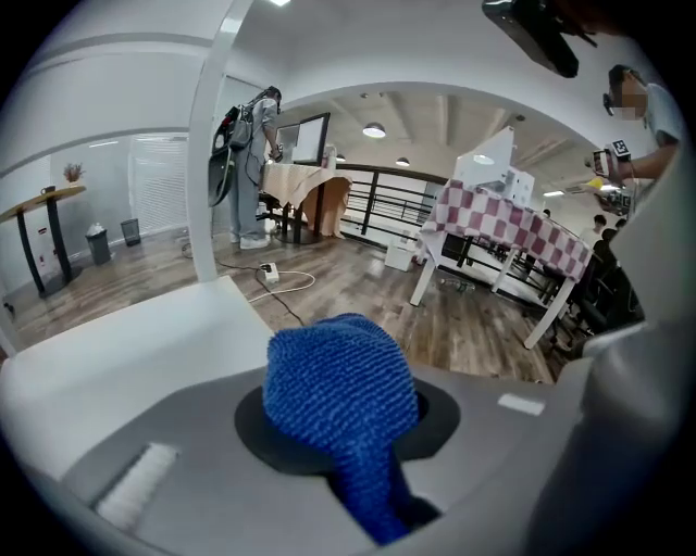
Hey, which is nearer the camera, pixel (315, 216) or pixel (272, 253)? Pixel (272, 253)
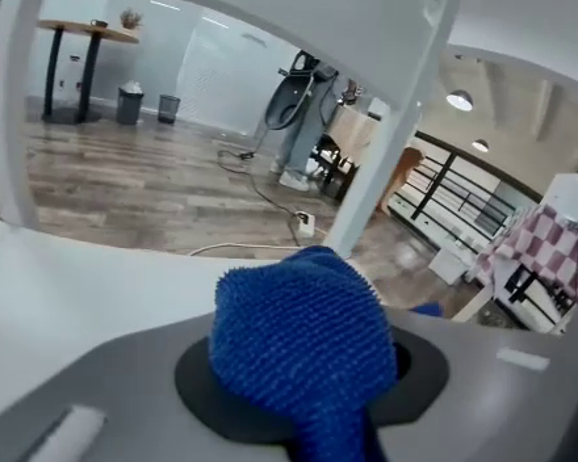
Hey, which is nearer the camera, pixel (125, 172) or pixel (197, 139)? Pixel (125, 172)
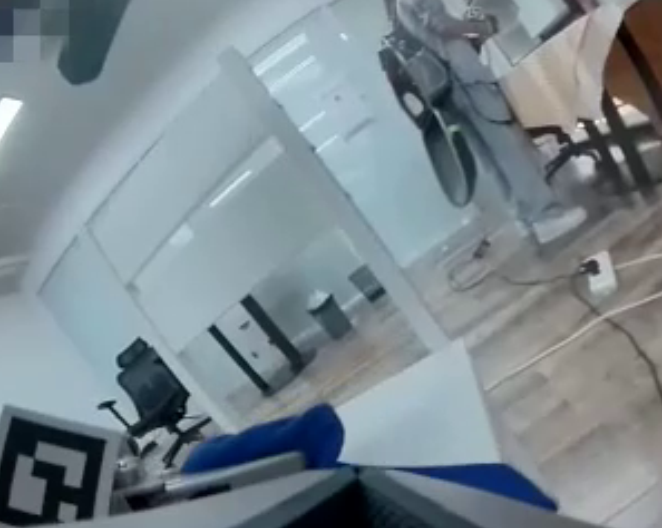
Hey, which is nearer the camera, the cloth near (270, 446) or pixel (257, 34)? The cloth near (270, 446)
